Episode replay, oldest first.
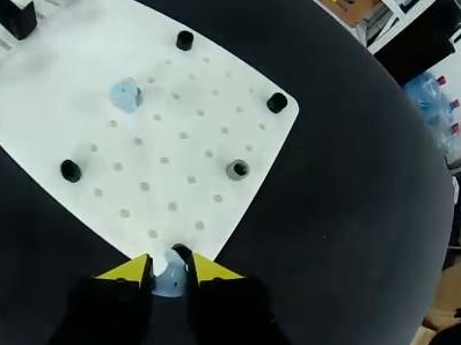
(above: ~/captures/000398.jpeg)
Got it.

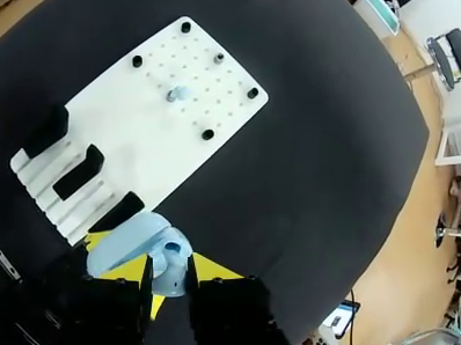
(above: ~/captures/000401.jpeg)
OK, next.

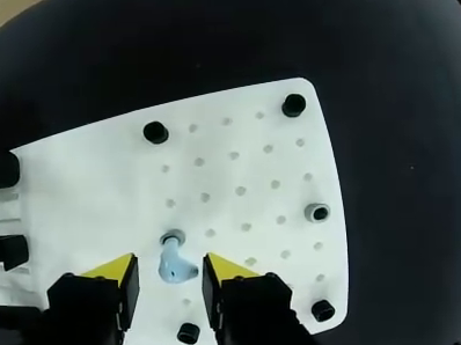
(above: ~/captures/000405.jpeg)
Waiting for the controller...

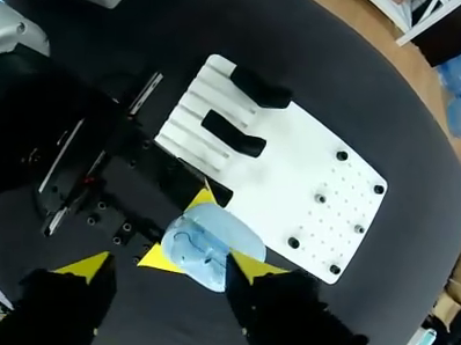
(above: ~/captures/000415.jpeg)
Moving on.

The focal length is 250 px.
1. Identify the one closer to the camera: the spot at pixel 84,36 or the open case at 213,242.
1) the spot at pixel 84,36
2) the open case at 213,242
2
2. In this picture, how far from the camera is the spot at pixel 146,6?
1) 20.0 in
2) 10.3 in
2
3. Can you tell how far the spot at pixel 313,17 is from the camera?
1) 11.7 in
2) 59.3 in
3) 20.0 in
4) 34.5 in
1
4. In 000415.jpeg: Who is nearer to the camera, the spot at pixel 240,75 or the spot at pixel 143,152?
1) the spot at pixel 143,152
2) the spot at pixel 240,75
1
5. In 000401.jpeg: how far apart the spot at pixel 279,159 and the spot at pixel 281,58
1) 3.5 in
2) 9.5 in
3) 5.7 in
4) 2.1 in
3
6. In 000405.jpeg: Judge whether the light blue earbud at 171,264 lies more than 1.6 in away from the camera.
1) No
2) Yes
2
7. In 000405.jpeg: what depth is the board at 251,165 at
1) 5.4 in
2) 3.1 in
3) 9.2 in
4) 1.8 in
1
